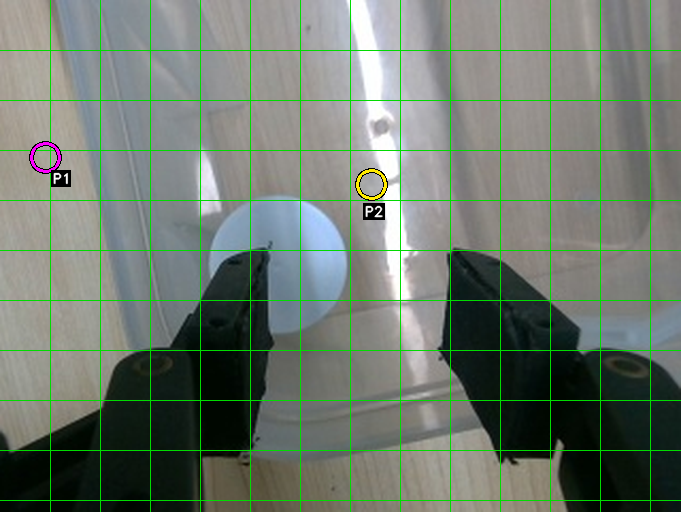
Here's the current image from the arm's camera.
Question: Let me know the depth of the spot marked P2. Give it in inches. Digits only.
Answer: 7.5

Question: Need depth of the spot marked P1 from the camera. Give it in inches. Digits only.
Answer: 7.1

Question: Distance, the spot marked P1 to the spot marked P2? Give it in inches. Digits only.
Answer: 5.2

